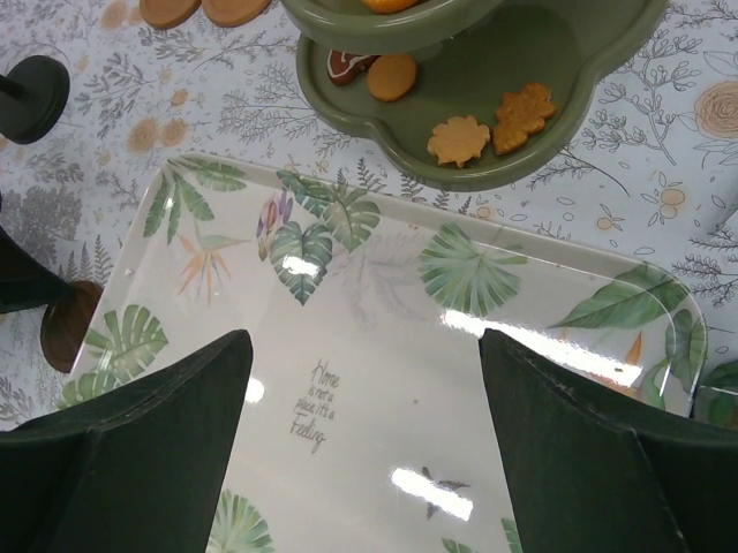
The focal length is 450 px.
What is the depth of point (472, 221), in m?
0.31
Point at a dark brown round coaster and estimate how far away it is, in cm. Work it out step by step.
Position in the image: (65, 323)
Edges: (49, 363), (81, 281)
Size in the image = √((81 - 49)² + (363 - 281)²) = 88 px
True size ≈ 8.5 cm
Distance = focal length · true size / size in the image = 450 · 8.5 / 88 = 43.5 cm
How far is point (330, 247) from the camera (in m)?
0.35
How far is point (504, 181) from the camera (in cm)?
31.7
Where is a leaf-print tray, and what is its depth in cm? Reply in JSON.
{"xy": [364, 294], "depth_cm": 33.6}
